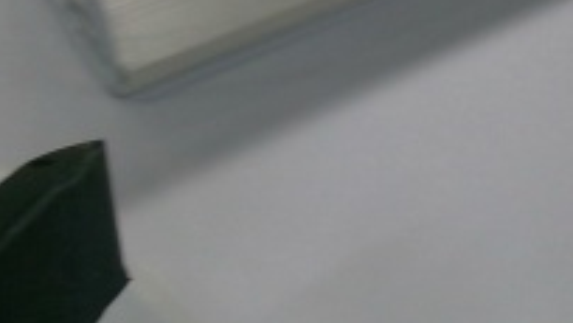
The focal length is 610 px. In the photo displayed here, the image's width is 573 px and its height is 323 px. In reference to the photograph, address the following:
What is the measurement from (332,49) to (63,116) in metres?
0.110

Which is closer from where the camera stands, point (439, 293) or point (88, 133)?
point (439, 293)

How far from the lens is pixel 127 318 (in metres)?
0.183

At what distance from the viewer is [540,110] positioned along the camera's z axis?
0.239 metres

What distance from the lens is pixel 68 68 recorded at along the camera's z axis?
9.68 inches

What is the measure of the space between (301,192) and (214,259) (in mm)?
39

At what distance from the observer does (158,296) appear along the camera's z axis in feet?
0.615

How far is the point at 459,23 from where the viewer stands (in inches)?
10.63

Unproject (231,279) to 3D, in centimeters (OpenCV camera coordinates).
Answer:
(-1.7, 3.7, 19.1)

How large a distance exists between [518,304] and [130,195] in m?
0.133

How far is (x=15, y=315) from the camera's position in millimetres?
74

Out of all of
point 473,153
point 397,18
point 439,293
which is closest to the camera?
point 439,293

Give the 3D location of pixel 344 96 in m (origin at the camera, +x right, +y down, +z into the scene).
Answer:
(0.023, -0.025, 0.241)

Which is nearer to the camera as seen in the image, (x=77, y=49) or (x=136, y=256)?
(x=136, y=256)

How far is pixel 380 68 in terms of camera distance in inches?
9.90

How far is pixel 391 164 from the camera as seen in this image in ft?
0.726

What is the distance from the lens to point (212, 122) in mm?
231

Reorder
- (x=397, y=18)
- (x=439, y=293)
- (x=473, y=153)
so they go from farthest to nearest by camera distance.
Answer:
(x=397, y=18) → (x=473, y=153) → (x=439, y=293)

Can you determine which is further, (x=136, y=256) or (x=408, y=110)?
(x=408, y=110)

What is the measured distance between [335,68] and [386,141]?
0.137ft

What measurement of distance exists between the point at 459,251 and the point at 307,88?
0.088 meters

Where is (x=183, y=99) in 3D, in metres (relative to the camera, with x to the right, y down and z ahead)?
(-0.039, -0.023, 0.238)

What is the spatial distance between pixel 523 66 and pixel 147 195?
0.534 feet
